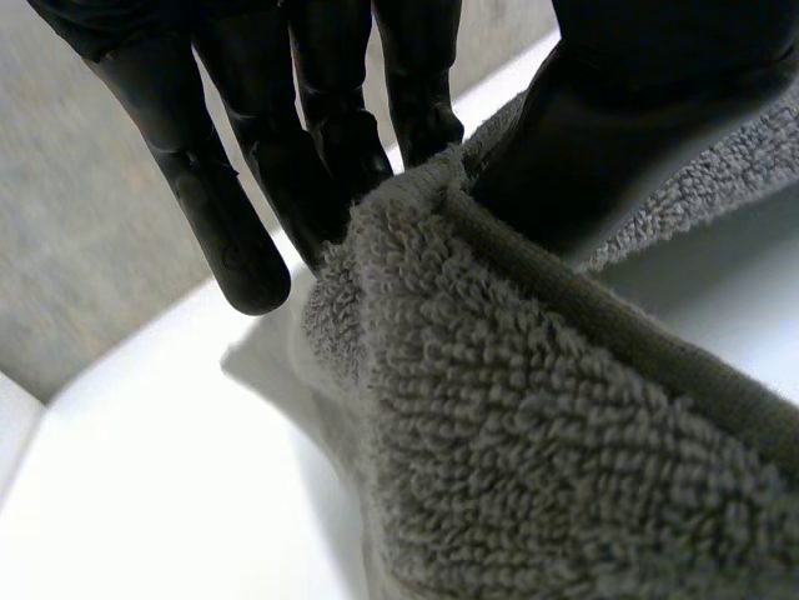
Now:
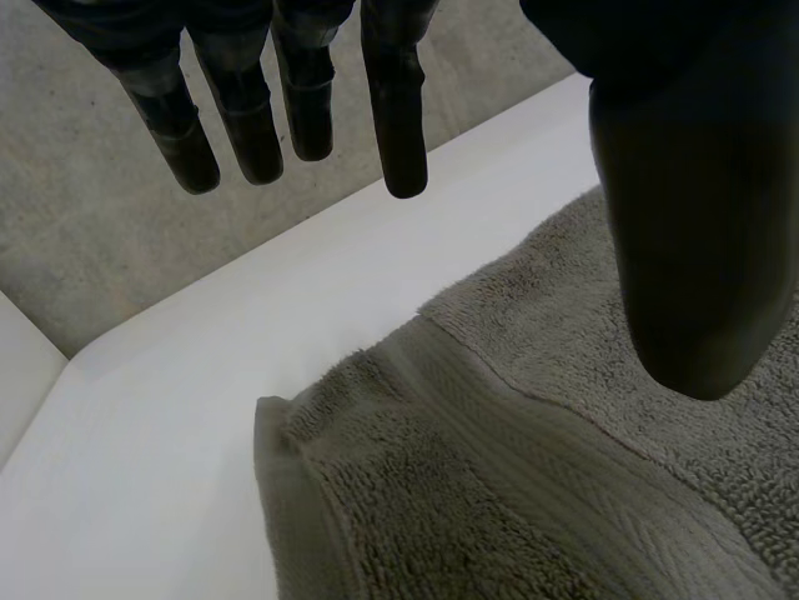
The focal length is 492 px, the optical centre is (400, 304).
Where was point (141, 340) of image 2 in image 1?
[119, 374]
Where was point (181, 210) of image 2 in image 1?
[143, 242]
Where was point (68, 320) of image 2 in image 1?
[40, 366]
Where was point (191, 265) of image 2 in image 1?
[160, 295]
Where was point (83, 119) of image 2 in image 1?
[31, 163]
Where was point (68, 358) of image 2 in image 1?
[43, 403]
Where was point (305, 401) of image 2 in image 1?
moved
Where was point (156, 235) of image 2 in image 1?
[121, 270]
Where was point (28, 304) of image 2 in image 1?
out of view
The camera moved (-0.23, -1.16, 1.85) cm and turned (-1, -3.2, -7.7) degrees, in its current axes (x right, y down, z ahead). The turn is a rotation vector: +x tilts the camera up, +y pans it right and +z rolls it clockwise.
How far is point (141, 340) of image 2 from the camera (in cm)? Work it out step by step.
Same point in image 1: (119, 374)
Lens distortion: small
Without the rotation = (119, 374) rotated by (1, 3.2, 7.7) degrees = (149, 328)
Parallax in y = 328 − 340 = -12 px
Pixels from centre = 328 − 304 = 24 px
Depth = (focal length × move down − pixels from centre × move ahead) ÷ parallax = (492 × (-1.16) − 24 × 1.85) ÷ (-12) = (-570.72 − 44.4) ÷ (-12) = -615.12 ÷ (-12) = 51.3 cm
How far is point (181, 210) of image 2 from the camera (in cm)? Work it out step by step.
Same point in image 1: (143, 242)
Lens distortion: small
Without the rotation = (143, 242) rotated by (1, 3.2, 7.7) degrees = (187, 204)
Parallax in x = 187 − 181 = 6 px, too small to triangulate
Estimated depth ≈ 58.2 cm
